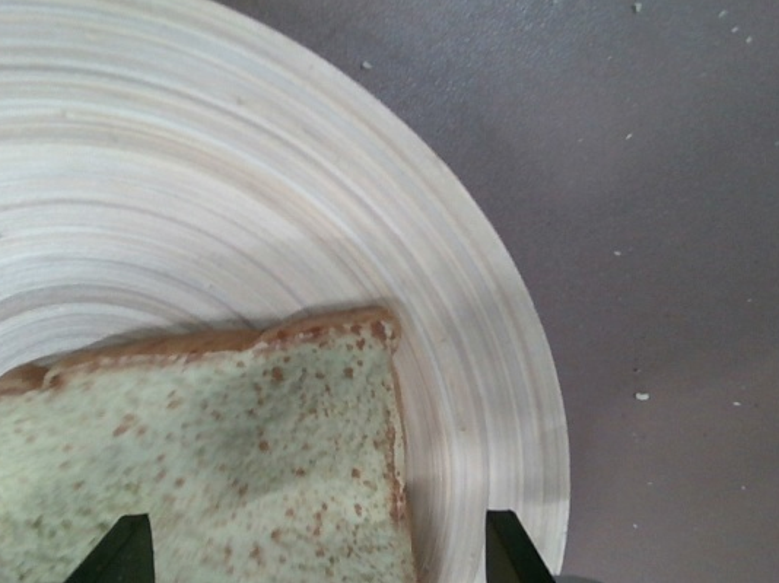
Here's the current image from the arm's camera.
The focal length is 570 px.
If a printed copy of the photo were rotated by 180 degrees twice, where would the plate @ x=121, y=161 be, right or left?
left
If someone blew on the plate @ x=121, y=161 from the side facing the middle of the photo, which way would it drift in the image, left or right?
left
